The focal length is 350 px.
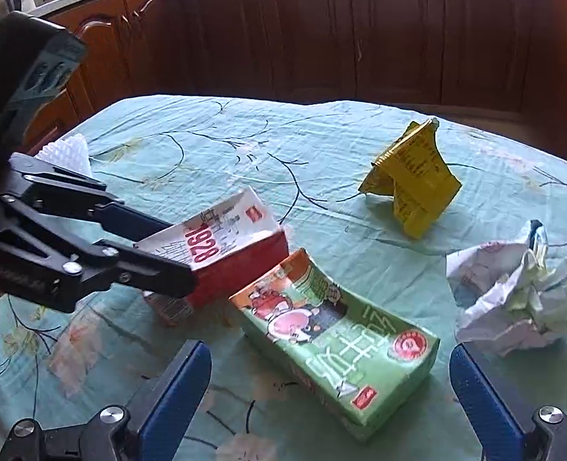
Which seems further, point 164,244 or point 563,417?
point 164,244

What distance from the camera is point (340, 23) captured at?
3.737 feet

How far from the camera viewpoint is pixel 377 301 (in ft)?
0.566

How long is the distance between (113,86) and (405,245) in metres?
1.112

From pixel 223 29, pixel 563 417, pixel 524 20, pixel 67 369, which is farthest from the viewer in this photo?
pixel 223 29

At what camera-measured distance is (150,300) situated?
17.6 cm

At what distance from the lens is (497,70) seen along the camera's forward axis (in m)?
1.058

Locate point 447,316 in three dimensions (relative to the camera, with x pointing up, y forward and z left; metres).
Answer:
(-0.043, 0.157, -0.082)

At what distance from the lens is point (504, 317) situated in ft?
0.371

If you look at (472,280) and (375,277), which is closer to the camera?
(472,280)

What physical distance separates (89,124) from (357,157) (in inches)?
18.63

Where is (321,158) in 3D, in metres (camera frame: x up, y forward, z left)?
(0.060, 0.282, -0.031)

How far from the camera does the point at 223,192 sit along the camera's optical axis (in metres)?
0.267

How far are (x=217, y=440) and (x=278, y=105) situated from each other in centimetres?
34.4

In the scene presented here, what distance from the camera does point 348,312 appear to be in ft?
0.463

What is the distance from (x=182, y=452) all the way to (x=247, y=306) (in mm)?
77

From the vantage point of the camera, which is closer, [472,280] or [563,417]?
[563,417]

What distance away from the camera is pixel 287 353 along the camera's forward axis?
0.129 m

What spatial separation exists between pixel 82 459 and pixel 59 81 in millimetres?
160

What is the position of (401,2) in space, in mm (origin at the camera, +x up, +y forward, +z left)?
(848, 1013, -399)

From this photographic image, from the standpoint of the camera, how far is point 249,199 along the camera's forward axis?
206mm

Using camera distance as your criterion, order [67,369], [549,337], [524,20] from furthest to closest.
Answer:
[524,20] → [67,369] → [549,337]

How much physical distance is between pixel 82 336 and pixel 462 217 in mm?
260
